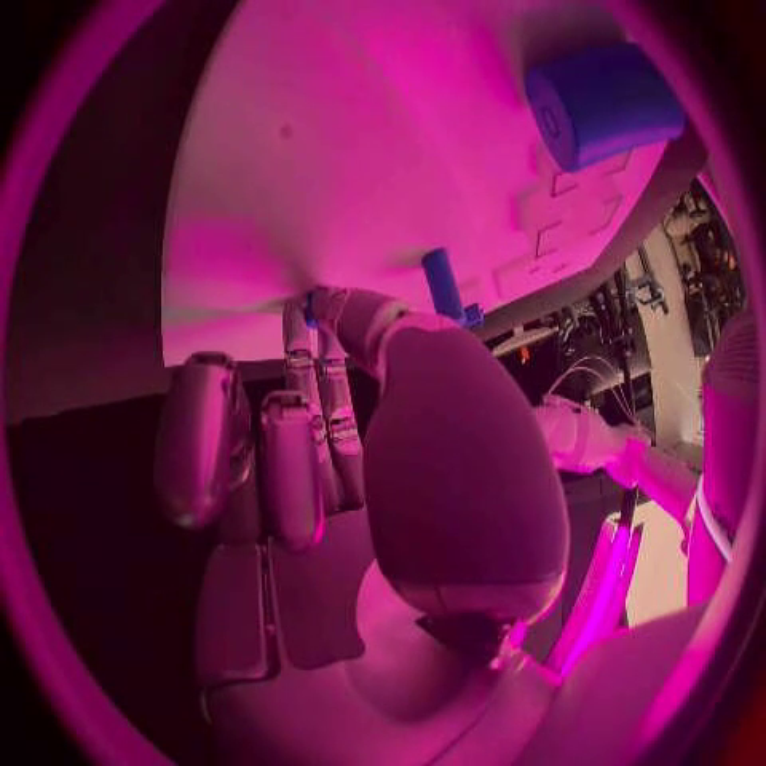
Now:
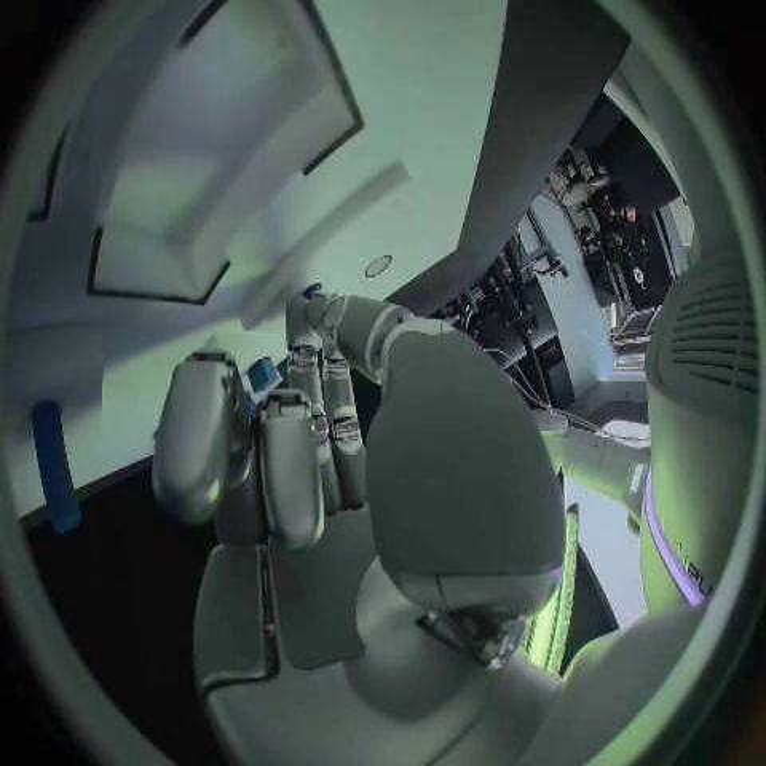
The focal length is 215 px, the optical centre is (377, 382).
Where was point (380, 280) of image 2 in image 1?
[551, 275]
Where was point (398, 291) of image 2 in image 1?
[548, 286]
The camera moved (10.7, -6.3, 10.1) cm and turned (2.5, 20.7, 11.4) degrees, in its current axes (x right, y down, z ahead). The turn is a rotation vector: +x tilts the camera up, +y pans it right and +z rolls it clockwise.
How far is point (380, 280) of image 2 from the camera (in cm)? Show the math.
Match in image 1: (551, 275)
Lens distortion: too large to triangulate
Estimated depth ≈ 17.6 cm
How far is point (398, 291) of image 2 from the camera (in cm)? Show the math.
Match in image 1: (548, 286)
Lens distortion: too large to triangulate
Estimated depth ≈ 24.0 cm
